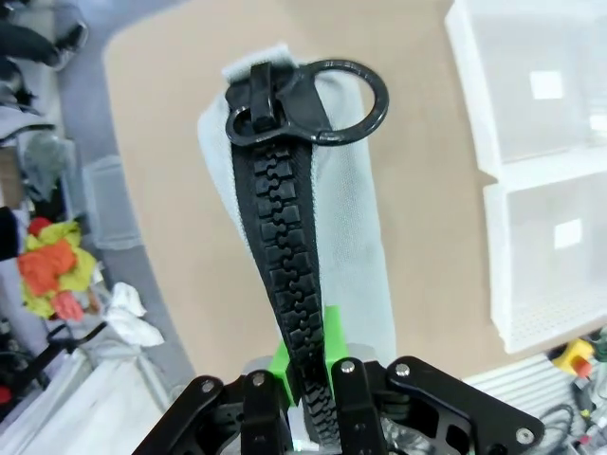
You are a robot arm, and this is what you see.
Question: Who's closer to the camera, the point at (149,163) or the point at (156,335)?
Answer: The point at (149,163)

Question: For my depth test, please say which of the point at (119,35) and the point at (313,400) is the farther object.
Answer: The point at (119,35)

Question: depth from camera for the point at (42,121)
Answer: 120 centimetres

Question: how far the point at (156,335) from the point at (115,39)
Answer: 140 centimetres

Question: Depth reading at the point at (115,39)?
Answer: 36 centimetres

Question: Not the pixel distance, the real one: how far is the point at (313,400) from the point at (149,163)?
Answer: 37 centimetres

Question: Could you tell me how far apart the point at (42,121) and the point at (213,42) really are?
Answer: 141 centimetres

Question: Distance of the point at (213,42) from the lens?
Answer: 36 centimetres

